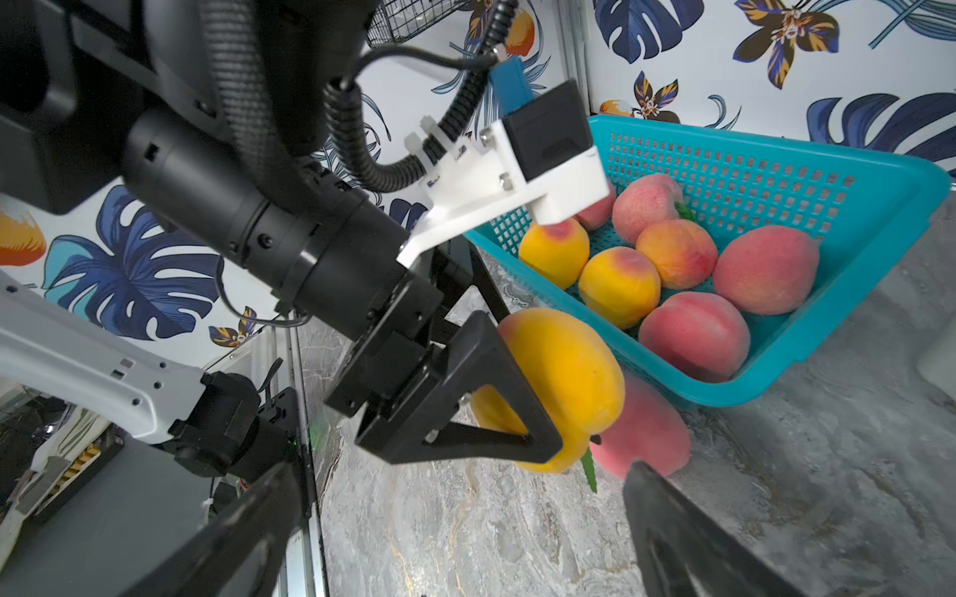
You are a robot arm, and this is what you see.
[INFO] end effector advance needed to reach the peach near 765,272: 20 centimetres.
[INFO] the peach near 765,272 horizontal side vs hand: Right.
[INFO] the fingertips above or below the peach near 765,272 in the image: Below.
